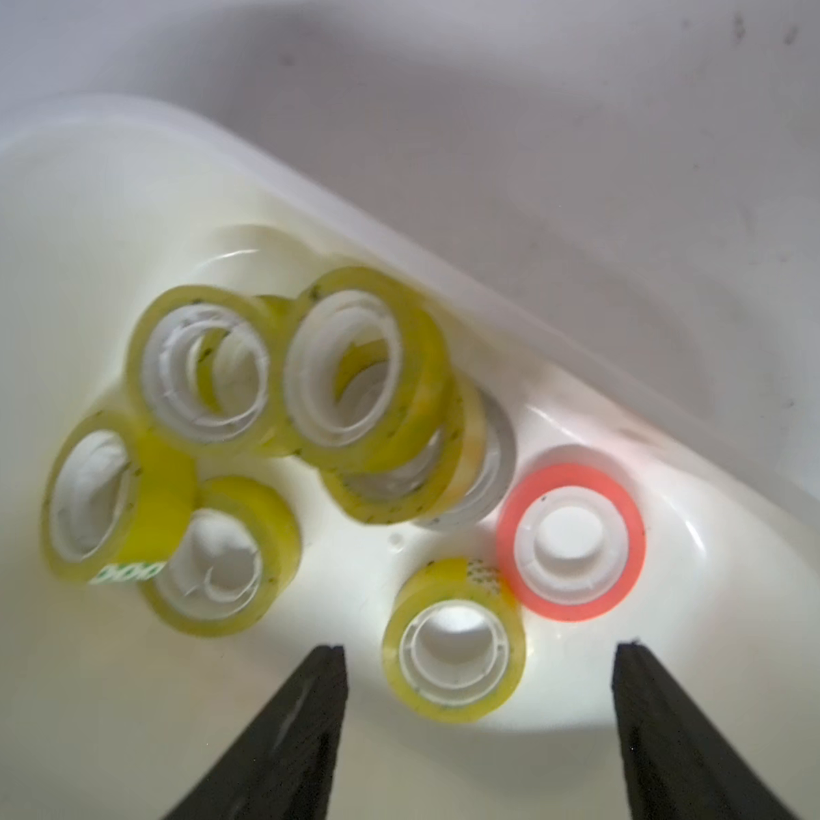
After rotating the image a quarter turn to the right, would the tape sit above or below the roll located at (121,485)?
below
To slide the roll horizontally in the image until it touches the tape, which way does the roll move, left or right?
right
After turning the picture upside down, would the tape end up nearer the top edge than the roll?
yes
